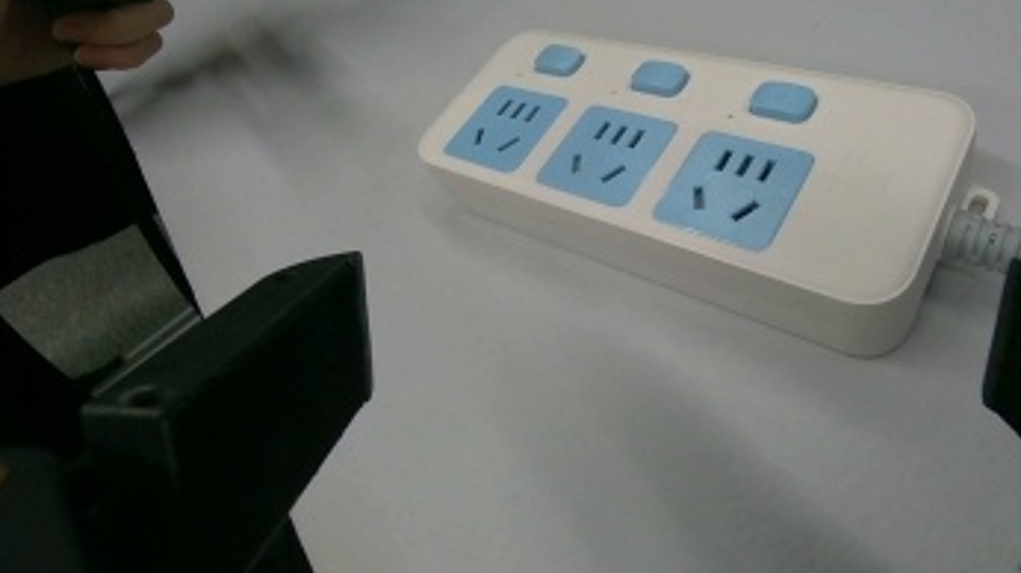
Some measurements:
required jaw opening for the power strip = 73mm.
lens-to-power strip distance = 177mm.
